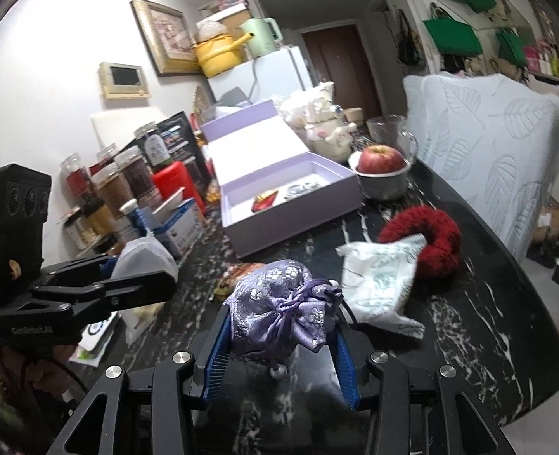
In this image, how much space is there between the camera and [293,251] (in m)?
0.333

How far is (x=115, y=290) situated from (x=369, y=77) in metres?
4.179

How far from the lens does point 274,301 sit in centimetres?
9.9

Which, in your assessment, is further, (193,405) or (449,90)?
(449,90)

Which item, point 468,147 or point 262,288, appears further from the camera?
point 468,147

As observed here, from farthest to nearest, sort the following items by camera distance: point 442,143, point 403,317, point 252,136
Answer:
point 252,136
point 442,143
point 403,317

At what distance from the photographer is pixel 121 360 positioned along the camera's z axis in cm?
24.5

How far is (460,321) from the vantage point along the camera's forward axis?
158 millimetres

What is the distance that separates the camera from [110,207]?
1.254ft

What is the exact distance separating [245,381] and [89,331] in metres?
0.319

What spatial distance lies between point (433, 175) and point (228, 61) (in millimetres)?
1116

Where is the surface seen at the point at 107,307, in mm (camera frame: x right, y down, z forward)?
(-94, 41, 100)

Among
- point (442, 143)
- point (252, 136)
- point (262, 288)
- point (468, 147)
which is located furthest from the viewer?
point (252, 136)

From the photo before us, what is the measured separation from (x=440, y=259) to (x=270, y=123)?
581 millimetres

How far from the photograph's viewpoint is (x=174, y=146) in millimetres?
571

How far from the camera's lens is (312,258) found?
0.308 metres

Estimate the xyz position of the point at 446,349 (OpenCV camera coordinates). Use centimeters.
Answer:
(14.1, 9.8, 14.4)

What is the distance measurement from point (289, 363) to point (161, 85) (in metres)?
1.096

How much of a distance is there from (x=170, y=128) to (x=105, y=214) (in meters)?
0.283

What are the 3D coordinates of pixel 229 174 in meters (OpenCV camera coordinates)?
(-0.116, -0.125, 0.542)

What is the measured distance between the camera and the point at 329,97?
52.3cm

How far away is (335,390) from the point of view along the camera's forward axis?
0.156 meters

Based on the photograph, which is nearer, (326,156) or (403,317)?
(403,317)
